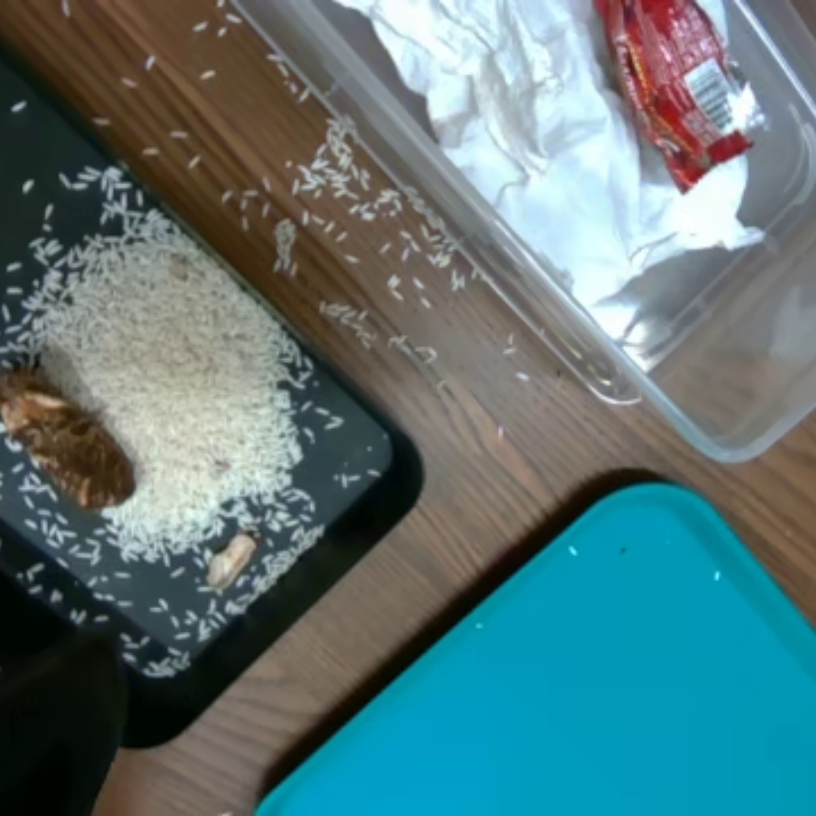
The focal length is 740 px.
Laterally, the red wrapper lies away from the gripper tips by 8.9 centimetres to the right.
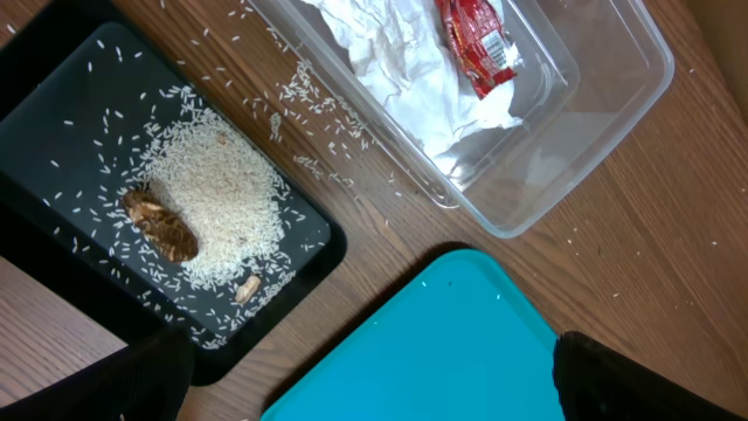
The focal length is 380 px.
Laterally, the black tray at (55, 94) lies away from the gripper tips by 24.0 centimetres to the left.
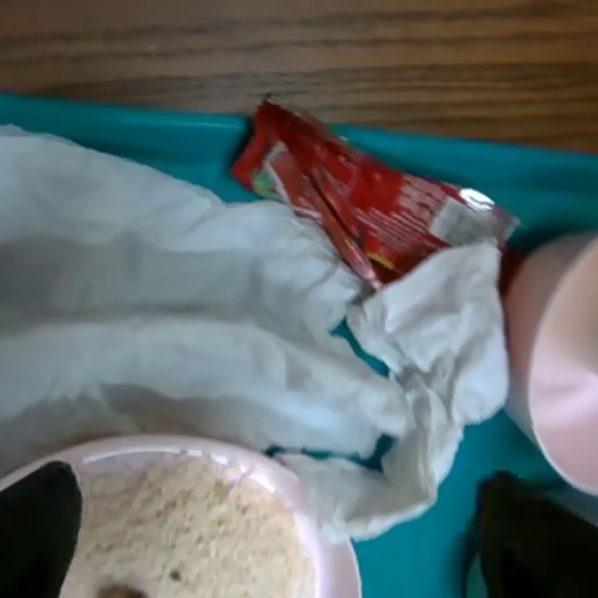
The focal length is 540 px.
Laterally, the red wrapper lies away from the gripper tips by 4.2 centimetres to the right.
